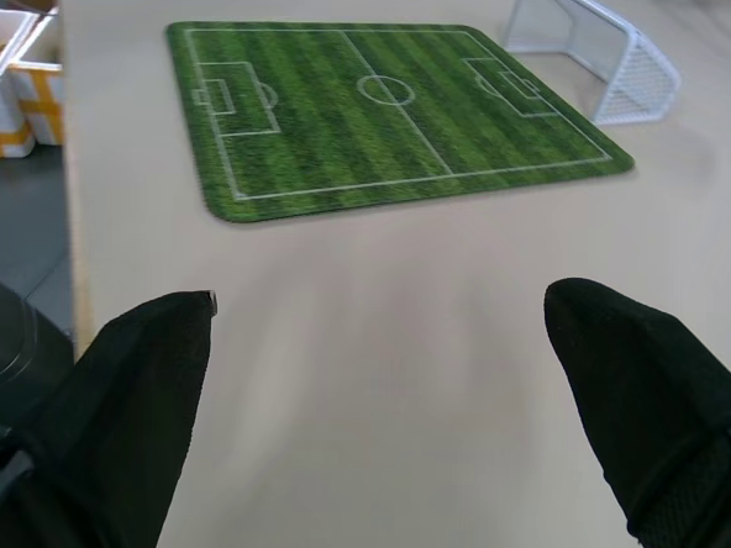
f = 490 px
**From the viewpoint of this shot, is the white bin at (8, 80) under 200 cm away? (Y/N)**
Y.

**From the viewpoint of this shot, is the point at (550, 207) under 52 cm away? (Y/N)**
Y.

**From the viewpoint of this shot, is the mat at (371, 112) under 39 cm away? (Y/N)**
Y.

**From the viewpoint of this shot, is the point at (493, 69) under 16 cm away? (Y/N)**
N.

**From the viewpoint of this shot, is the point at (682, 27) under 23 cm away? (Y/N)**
N.

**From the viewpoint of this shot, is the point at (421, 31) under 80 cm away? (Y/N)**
Y.

